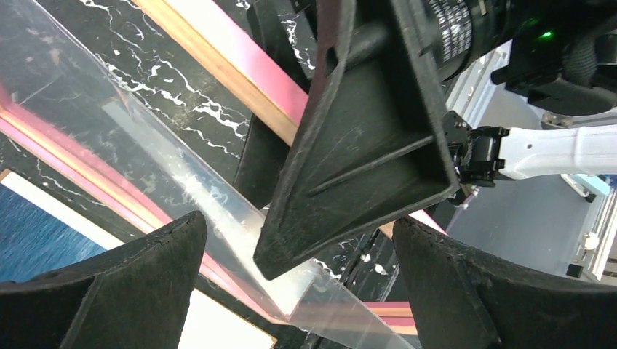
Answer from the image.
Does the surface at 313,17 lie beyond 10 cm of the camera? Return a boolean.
true
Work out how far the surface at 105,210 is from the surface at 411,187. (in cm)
39 cm
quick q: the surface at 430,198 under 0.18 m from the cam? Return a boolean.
true
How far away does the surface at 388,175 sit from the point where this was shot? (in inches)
5 in
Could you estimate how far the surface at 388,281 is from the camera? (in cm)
54 cm
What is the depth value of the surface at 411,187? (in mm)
124 mm
